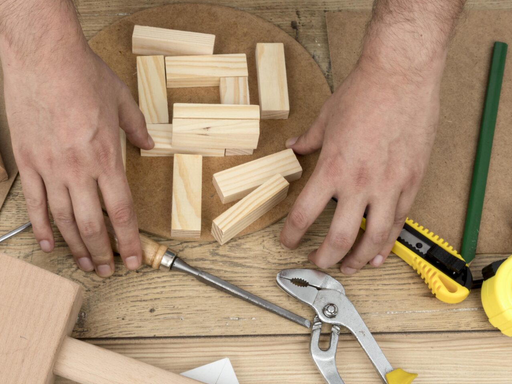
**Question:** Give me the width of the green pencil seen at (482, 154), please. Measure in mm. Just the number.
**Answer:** 13

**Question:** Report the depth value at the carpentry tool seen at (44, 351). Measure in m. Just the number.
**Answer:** 0.517

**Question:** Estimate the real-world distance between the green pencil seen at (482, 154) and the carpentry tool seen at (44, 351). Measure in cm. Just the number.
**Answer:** 41.2

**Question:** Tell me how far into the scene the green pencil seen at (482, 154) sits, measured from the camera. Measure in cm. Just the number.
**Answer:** 62.5

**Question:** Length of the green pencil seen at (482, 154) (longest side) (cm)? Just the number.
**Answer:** 19.1

